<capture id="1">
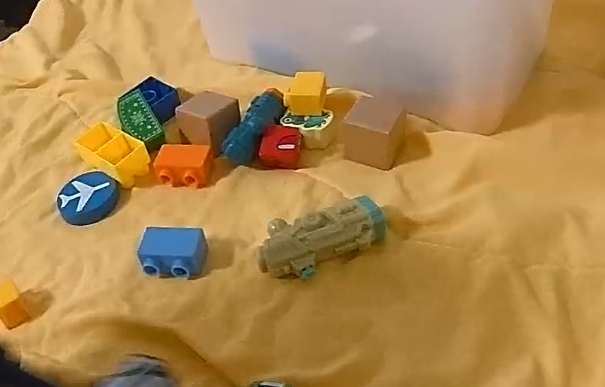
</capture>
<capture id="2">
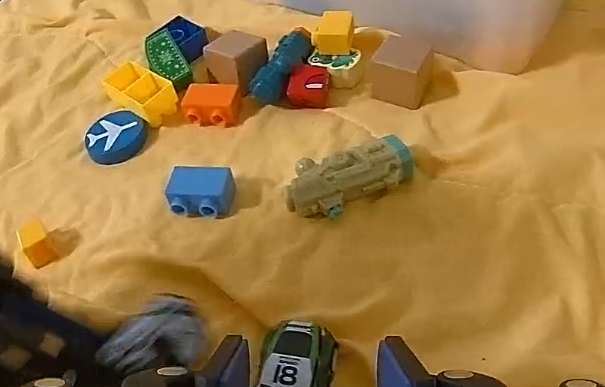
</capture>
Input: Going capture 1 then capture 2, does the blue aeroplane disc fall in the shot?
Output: No.
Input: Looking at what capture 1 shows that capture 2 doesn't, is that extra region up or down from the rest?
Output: Up.
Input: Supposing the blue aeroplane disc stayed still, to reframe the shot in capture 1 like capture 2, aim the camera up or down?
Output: Down.
